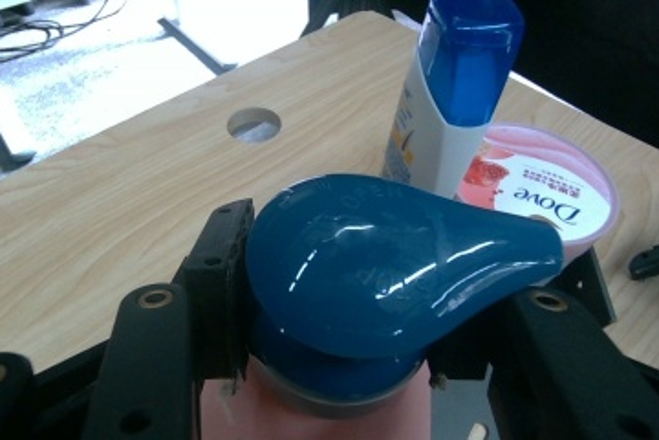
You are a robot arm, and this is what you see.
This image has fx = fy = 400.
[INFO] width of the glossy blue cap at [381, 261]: 3.3 centimetres
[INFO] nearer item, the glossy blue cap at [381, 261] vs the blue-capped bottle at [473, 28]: the glossy blue cap
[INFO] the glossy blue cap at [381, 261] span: 4.7 centimetres
